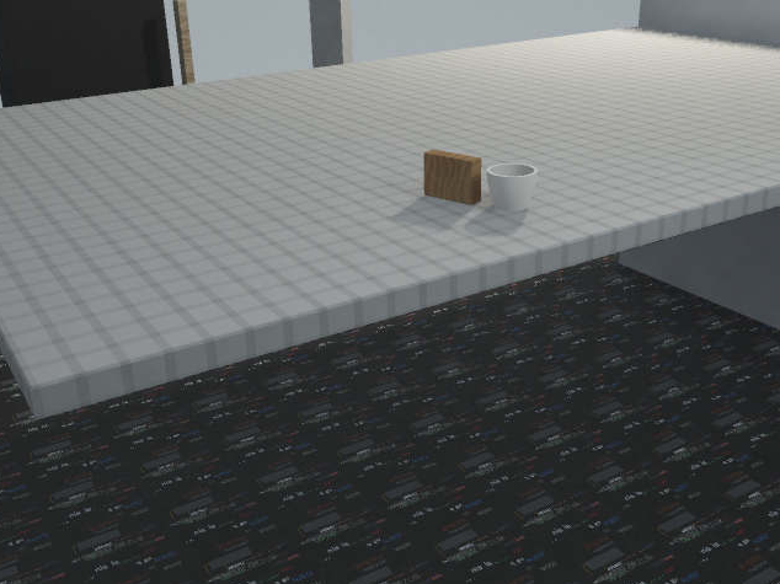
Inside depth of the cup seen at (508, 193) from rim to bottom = 4.1 centimetres
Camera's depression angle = 24 degrees
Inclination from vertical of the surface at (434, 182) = 0 degrees
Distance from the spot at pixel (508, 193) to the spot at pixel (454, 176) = 7.5 centimetres
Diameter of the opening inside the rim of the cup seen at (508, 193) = 5.1 centimetres
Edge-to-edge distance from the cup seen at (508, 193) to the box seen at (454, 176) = 1.0 centimetres
